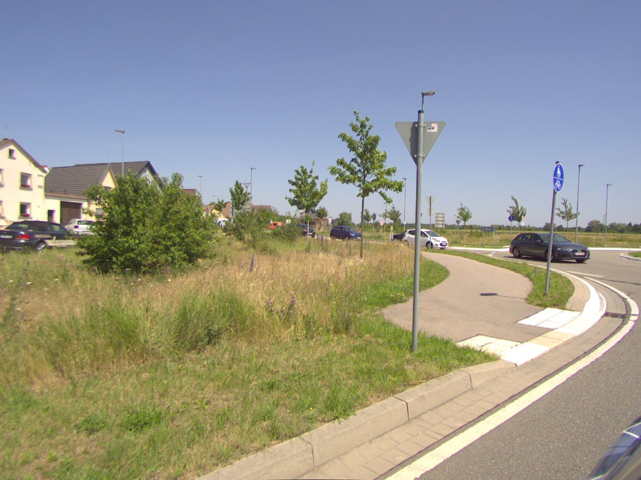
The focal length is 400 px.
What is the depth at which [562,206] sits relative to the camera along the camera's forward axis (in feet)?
181

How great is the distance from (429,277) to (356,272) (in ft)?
11.9

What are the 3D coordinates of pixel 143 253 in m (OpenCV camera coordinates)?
(-3.90, 0.28, 8.75)

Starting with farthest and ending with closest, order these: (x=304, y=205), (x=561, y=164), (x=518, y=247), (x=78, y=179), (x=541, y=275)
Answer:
(x=78, y=179), (x=304, y=205), (x=518, y=247), (x=541, y=275), (x=561, y=164)

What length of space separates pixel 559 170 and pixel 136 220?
9.45 metres

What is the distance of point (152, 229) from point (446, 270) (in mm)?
9844

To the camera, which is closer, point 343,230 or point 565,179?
point 565,179

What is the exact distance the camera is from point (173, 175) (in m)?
10.5

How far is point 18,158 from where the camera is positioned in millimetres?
36435

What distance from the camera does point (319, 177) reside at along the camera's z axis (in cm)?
3055

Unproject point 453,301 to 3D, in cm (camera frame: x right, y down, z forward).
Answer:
(285, 125, 853)

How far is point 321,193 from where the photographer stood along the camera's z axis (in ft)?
96.0

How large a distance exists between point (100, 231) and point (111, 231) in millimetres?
564

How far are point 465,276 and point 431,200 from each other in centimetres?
1691

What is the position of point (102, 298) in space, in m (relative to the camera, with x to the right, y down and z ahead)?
(-2.39, 0.62, 4.35)

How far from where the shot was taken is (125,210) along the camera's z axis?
9288 mm

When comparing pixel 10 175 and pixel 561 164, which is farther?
pixel 10 175

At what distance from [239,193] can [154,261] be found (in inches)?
1334

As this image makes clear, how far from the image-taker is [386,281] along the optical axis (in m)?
10.5

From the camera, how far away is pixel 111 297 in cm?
431

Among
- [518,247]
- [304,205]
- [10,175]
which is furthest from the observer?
[10,175]

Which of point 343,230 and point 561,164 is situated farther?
point 343,230

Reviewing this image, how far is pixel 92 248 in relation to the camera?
923cm
